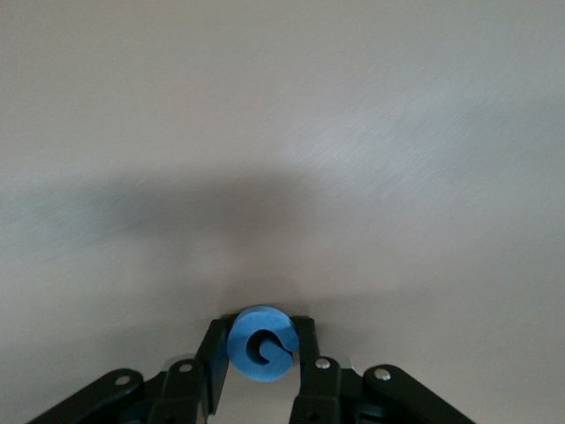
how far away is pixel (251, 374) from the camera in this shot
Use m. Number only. 0.143
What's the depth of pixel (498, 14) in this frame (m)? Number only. 0.144
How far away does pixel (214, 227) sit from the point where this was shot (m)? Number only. 0.154
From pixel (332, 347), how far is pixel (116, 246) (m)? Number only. 0.110
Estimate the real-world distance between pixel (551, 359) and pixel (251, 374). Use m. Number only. 0.138
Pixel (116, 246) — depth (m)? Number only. 0.155
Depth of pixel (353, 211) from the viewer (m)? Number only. 0.152
